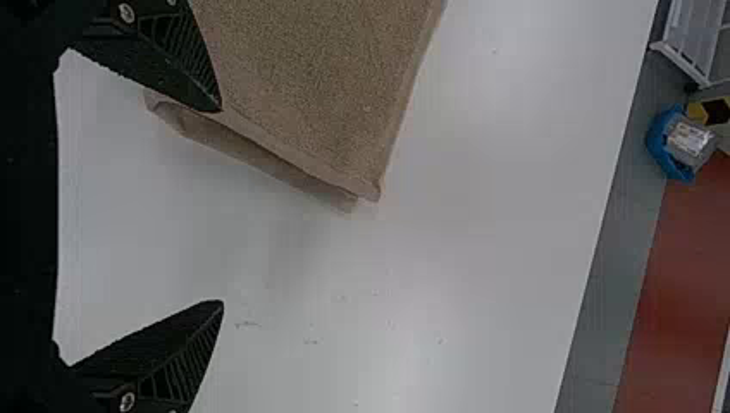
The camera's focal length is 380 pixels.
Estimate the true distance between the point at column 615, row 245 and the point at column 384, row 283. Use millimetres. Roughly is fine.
1783 mm.
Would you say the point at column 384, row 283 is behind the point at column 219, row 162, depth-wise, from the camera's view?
Yes.
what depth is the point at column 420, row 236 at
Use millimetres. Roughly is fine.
306 mm.
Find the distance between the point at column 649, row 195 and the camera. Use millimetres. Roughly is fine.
1785 mm.
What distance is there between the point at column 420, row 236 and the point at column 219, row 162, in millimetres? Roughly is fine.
162 mm.
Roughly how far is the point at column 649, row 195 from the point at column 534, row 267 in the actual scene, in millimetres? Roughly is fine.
1860 mm.
